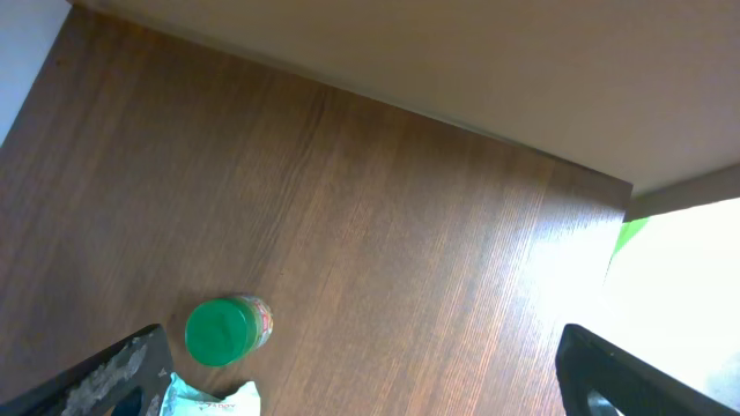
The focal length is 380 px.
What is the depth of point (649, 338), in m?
0.73
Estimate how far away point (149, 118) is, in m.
0.51
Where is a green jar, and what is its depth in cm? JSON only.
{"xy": [229, 321], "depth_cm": 37.2}
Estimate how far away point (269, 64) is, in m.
0.51
